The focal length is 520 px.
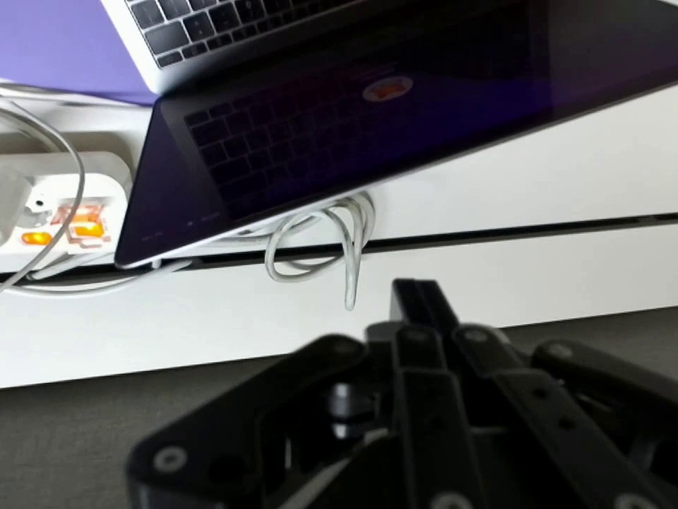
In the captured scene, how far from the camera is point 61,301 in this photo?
1.690ft

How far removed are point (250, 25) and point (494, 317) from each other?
0.479 metres

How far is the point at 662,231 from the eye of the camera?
0.632 metres

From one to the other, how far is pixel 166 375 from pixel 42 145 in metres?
0.327

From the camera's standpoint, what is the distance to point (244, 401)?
10.0 cm

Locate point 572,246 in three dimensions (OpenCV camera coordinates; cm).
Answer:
(27.4, -0.9, 61.7)

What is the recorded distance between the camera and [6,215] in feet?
1.069

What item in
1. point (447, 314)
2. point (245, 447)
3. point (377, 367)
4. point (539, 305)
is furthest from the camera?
point (539, 305)

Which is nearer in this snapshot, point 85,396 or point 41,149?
point 41,149

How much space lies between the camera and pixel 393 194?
0.511 metres

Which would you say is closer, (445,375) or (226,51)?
(445,375)

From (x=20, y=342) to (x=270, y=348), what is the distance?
0.270 metres

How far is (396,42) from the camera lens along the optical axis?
14.13 inches

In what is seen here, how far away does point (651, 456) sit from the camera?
4.16 inches

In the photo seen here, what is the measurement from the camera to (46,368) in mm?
576

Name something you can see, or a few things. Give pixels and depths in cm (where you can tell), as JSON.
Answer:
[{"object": "laptop", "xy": [365, 127]}, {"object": "power strip", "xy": [46, 186], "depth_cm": 37.9}]

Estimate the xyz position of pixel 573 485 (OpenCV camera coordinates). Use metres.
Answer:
(0.034, 0.033, 0.076)

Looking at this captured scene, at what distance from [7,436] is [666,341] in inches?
32.51
